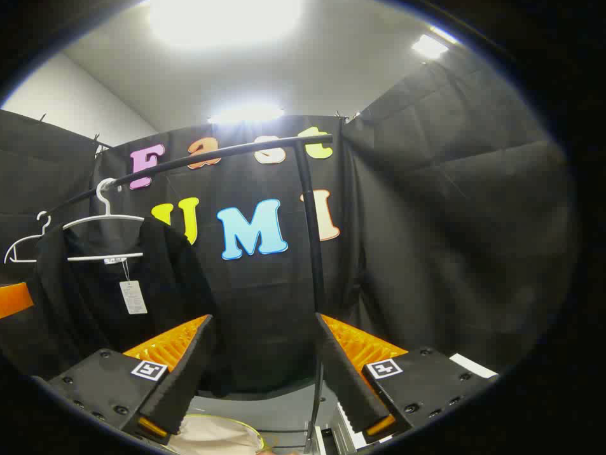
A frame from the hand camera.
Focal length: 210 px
How far away from the viewer does point column 222, row 165 sit, in cm? Number only.
=> 108.7
How far away from the viewer does point column 251, row 165 sit, in cm? Number only.
=> 110.9
How far away from the viewer does point column 179, row 130 sit, in cm? Number only.
=> 107.8
How far away from the viewer does point column 275, row 96 sit, in cm? Number only.
=> 238.0
How far away from the viewer does point column 282, row 224 sit, in cm? Number only.
=> 104.8
How far away from the viewer does point column 193, row 172 sit, in cm? Number only.
=> 106.0
For this image, determine the depth of point column 120, row 228. I need it in cm. Number only.
=> 32.3
